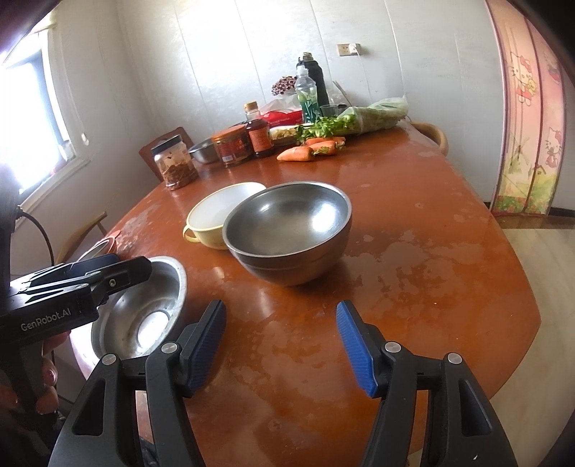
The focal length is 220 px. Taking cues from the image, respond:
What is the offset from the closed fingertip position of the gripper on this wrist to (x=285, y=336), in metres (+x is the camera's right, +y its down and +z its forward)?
(0.001, 0.038, 0.045)

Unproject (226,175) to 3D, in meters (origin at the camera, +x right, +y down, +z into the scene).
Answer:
(-0.141, -0.174, 0.516)

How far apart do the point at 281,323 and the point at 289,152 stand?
385 millimetres

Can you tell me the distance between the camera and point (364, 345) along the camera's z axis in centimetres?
7.8

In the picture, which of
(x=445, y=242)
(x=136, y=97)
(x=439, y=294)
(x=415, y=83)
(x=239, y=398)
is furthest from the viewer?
(x=136, y=97)

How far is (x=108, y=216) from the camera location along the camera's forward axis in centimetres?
100.8

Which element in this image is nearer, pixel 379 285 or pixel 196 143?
pixel 379 285

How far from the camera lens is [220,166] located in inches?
23.25

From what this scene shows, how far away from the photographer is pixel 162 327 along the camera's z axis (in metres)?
0.204

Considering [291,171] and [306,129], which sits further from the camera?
[306,129]

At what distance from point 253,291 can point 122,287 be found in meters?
0.129

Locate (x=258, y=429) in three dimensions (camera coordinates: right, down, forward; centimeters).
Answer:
(-1.8, 13.0, 11.7)

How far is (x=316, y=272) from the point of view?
17.4 centimetres

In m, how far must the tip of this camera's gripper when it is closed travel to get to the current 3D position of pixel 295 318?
0.062

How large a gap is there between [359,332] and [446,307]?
0.411 ft

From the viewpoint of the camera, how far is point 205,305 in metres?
0.218

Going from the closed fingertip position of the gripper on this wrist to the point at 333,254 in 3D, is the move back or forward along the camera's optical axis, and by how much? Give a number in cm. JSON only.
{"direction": "forward", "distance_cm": 4.1}

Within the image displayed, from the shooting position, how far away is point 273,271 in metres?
0.169

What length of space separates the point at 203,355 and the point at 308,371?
0.096 meters

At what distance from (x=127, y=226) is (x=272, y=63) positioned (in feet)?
3.619

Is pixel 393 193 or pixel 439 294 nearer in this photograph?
pixel 439 294

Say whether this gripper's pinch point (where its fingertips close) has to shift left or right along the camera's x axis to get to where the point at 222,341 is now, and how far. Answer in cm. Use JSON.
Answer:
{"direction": "left", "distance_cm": 5.6}

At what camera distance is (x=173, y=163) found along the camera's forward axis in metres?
0.508

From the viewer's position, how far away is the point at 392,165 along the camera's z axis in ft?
1.186

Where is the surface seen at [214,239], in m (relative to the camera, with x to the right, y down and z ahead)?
(-0.080, -0.008, 0.249)

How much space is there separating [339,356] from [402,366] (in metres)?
0.096

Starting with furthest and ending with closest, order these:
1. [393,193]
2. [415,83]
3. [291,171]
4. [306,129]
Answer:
[415,83]
[306,129]
[291,171]
[393,193]
